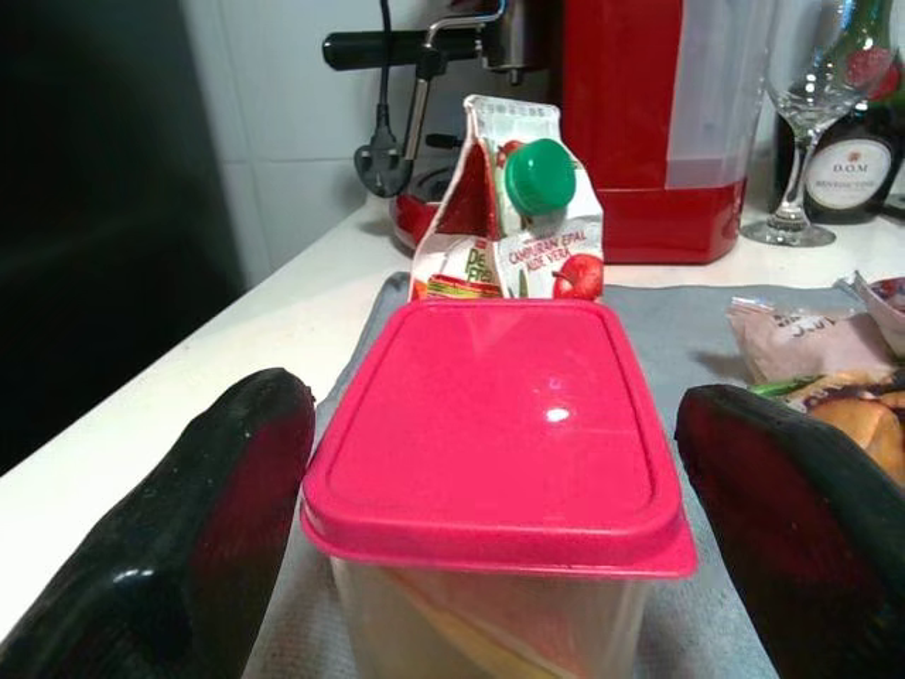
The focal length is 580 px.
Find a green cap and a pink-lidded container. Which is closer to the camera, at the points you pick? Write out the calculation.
Green cap: at (539, 169), depth ≈ 22.1 cm
Pink-lidded container: at (491, 508), depth ≈ 9.1 cm
Compare the depths: 9.1 < 22.1
Closer: pink-lidded container
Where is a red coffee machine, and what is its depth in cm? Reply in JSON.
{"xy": [655, 78], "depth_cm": 35.1}
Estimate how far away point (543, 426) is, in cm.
10.9
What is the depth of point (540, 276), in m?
0.242
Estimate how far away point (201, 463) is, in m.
0.068
